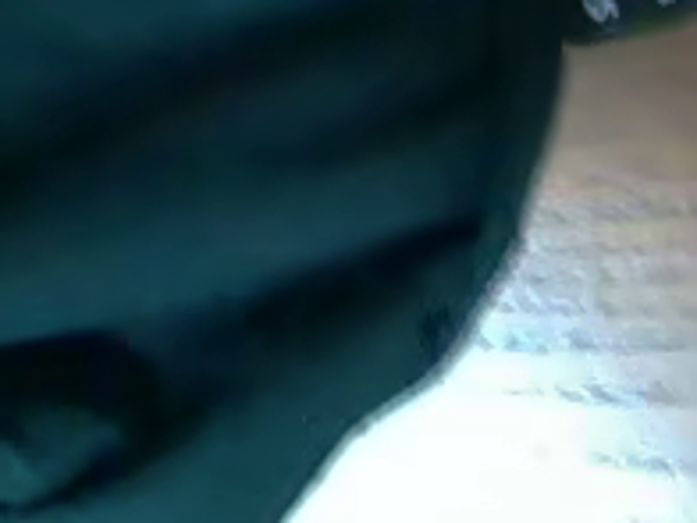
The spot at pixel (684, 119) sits 15.6 cm from the camera.
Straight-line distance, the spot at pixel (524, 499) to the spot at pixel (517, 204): 4.4 cm.
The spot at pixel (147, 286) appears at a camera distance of 17.2 cm.
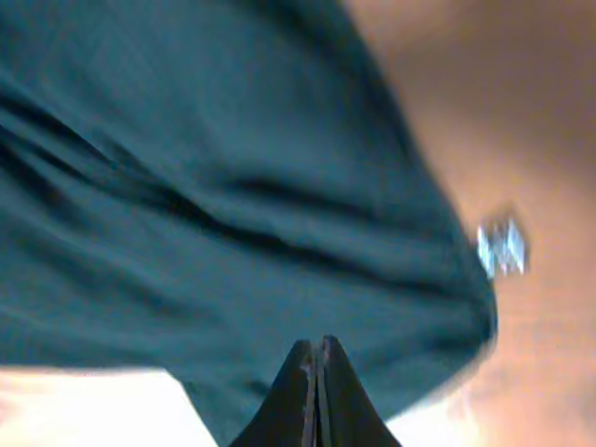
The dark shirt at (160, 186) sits 21.3 cm from the camera.
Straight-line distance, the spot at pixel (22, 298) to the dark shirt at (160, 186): 10.1 cm.
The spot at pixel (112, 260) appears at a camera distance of 22.0 cm.
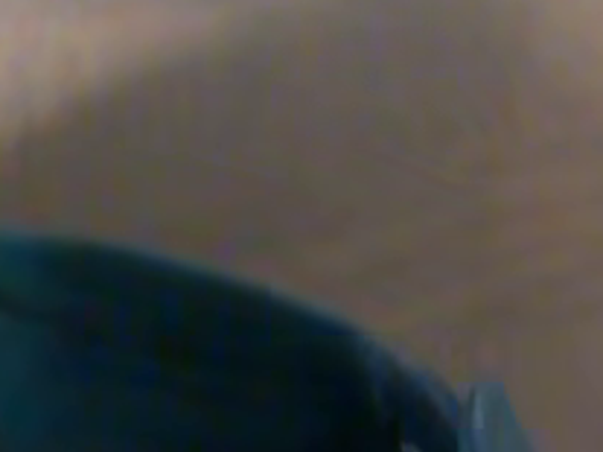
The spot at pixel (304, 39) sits 20.5 cm from the camera.
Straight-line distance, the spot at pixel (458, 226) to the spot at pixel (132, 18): 8.2 cm.
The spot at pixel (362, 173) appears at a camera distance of 20.0 cm.
